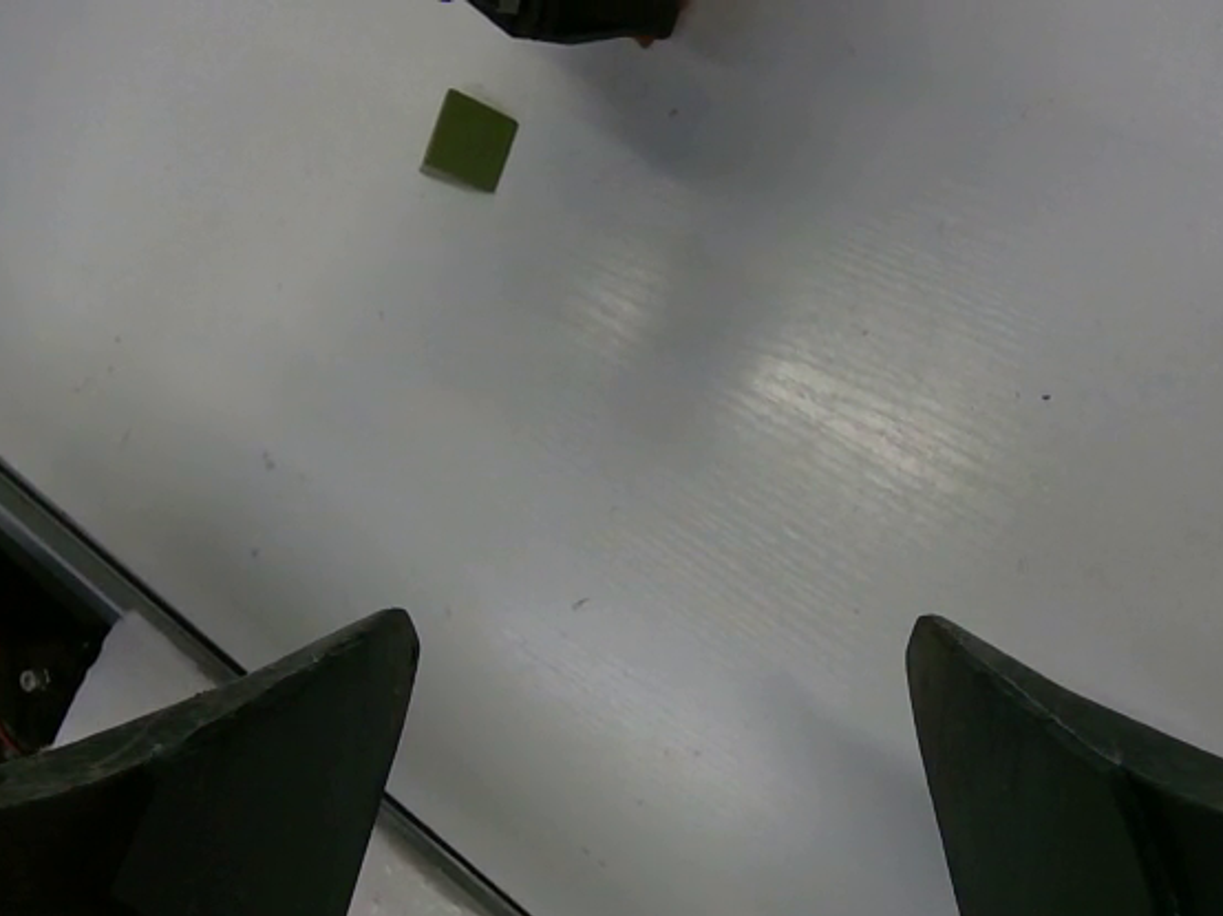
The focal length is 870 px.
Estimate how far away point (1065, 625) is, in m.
0.254
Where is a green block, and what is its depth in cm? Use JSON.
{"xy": [473, 142], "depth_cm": 33.0}
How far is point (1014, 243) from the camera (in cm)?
26.5
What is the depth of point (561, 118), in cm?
32.7
